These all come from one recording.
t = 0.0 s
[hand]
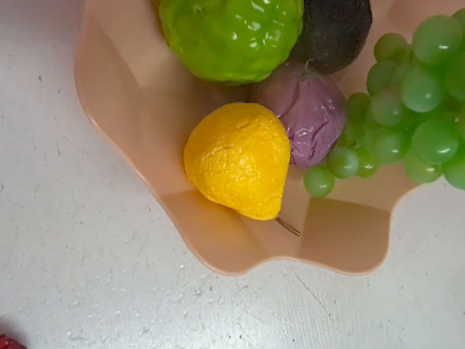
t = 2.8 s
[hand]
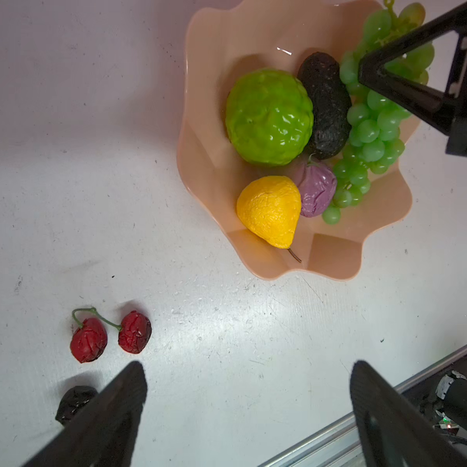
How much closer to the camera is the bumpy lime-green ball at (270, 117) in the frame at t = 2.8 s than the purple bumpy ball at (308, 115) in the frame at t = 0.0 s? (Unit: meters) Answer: 0.051
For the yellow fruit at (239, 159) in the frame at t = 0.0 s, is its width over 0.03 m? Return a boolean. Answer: True
